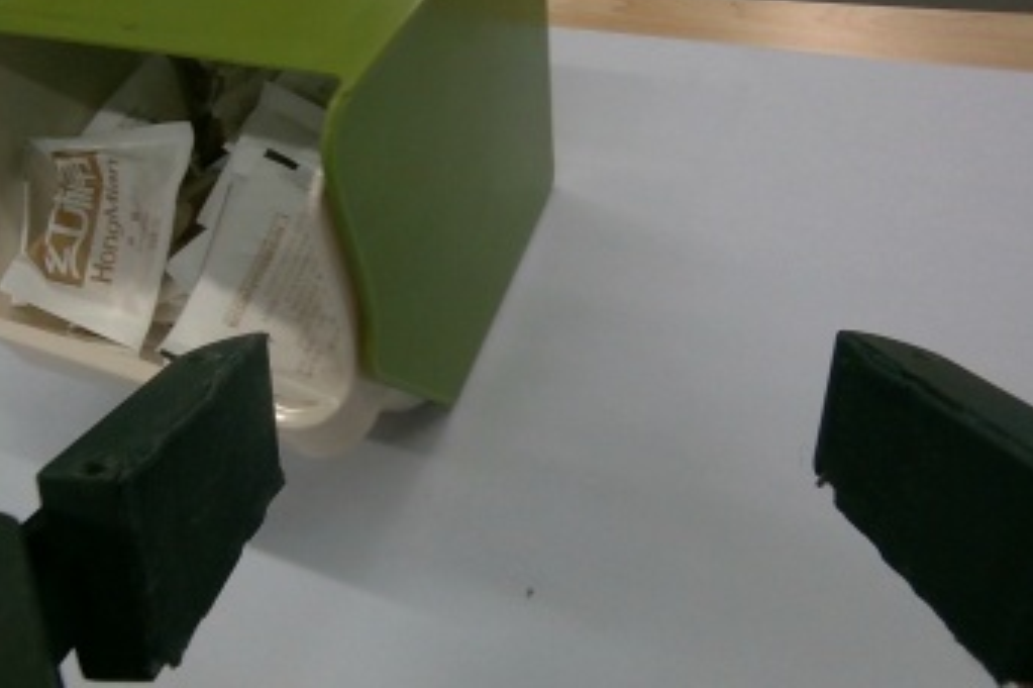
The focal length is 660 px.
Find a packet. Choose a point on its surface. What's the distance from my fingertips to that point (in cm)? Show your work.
Where the fingertips would meet: at (544, 362), depth ≈ 11.2 cm
Packet: at (104, 180), depth ≈ 18.8 cm
Forward = object depth − fingertip depth = 18.8 − 11.2 = 7.6 cm
Right of the fingertips ≈ -12.0 cm
Down from the fingertips ≈ -4.8 cm
Total distance = √(forward² + right² + down²) = √(7.6² + (-12.0)² + (-4.8)²) = 15.0 cm
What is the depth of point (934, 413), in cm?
7.3
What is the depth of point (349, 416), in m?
0.166
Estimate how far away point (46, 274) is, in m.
0.189
